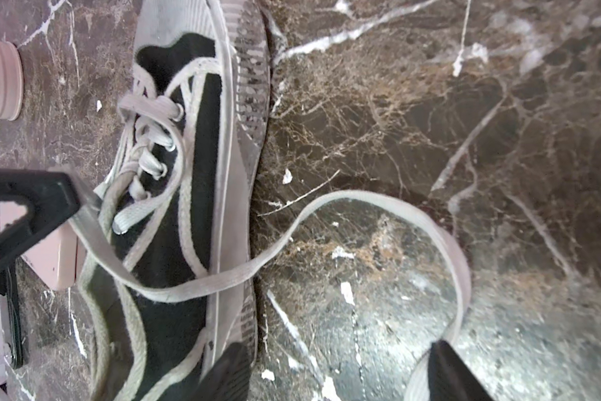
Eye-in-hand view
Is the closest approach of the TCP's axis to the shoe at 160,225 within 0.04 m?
no

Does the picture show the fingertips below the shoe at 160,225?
yes

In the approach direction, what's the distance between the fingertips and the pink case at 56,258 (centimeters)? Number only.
18

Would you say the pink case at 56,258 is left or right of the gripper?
left

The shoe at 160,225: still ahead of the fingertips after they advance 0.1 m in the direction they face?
no

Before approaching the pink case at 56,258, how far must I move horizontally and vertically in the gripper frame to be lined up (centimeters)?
26 to the left; 12 down

